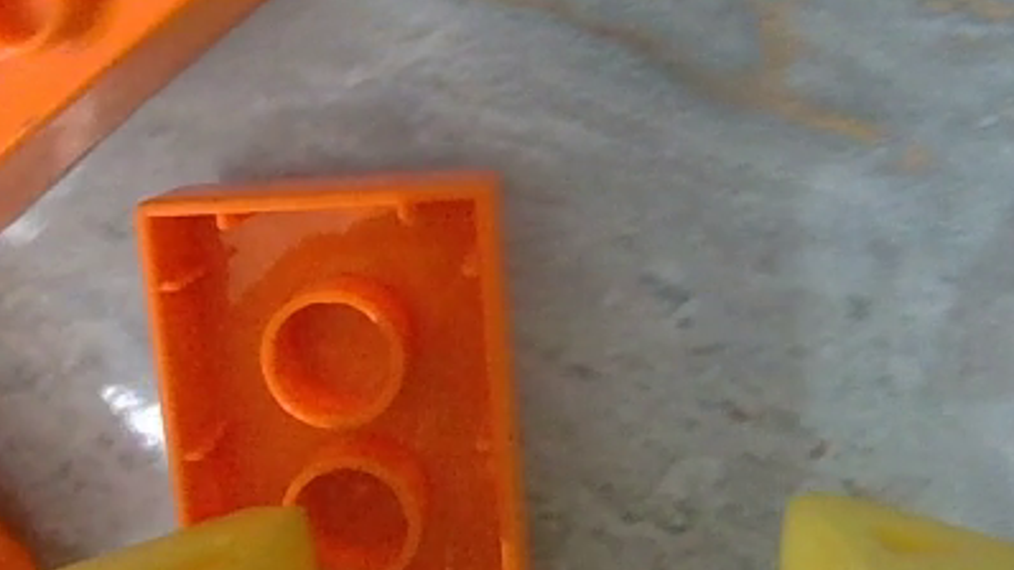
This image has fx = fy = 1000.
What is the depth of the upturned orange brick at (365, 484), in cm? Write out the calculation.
True span: about 3.4 cm
Edges: (173, 501), (521, 472)
Span in pixels = sqrt((521 - 173)^2 + (501 - 472)^2) = 349 px
Depth = focal length * true span / span in pixels = 1000 * 3.4 / 349 = 9.7 cm
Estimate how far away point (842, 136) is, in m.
0.096
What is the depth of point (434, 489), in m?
0.100
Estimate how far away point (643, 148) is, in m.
0.098
